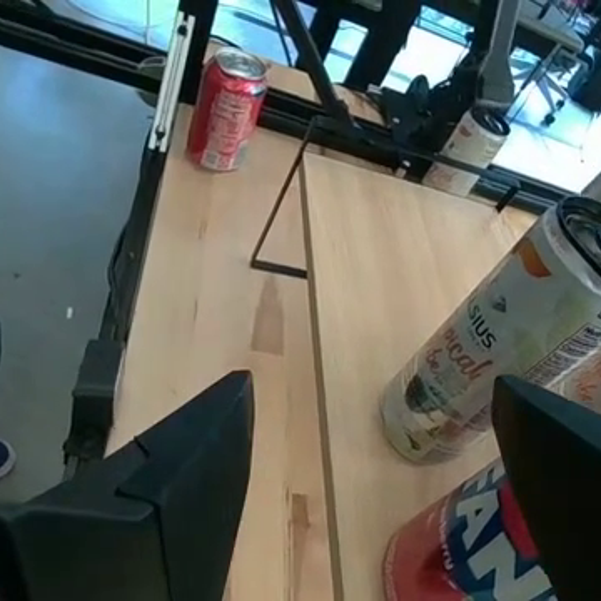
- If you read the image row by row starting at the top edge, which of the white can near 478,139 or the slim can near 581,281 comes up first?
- the white can
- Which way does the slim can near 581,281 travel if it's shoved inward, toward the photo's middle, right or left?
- left
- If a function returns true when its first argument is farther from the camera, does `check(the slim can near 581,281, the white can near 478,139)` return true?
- no
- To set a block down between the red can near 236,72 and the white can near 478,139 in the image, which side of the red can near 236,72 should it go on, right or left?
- right
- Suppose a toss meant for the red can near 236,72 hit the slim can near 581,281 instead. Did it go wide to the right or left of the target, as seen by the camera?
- right
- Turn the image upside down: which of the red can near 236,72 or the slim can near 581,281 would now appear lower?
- the red can
